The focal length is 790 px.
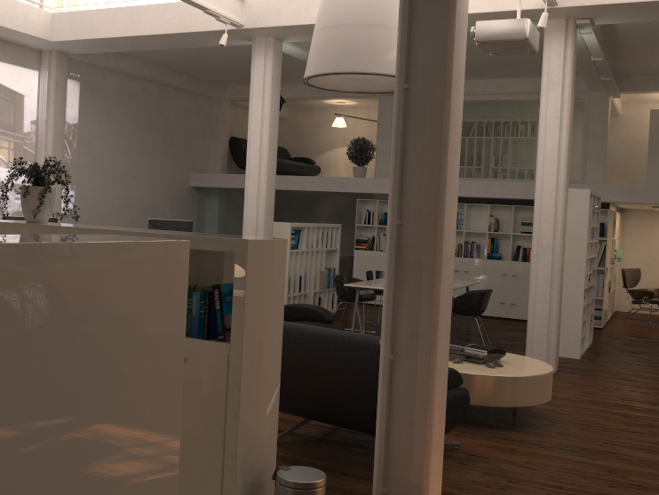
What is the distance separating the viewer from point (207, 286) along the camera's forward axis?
199 inches

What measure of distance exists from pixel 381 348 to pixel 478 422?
3.16 meters

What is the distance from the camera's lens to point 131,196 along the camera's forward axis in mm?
17983

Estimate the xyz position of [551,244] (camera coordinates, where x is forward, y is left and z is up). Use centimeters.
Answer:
(1131, -311, 4)

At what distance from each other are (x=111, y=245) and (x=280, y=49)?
10349 mm

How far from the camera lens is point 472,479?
21.4 feet

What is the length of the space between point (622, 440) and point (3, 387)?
22.0 feet

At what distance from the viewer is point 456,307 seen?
1284 centimetres

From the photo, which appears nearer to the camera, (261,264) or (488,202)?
(261,264)

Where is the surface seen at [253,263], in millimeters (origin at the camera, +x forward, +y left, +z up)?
(4793, 464, -97)

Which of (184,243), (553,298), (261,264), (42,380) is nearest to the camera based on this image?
(42,380)

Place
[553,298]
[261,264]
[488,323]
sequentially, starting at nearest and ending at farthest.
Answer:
[261,264] < [553,298] < [488,323]

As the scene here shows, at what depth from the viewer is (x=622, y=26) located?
12.8 metres

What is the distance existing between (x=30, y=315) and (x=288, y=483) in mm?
2274

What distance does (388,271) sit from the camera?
18.4 ft

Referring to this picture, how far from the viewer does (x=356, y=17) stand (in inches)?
342

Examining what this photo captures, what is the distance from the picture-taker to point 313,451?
274 inches

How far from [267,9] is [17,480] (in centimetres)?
1028

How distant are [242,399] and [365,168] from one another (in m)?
15.5

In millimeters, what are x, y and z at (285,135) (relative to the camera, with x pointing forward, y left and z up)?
(24448, 1374, 3491)

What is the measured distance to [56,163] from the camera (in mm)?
5648

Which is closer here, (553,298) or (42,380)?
(42,380)

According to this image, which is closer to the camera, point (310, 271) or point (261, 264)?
point (261, 264)
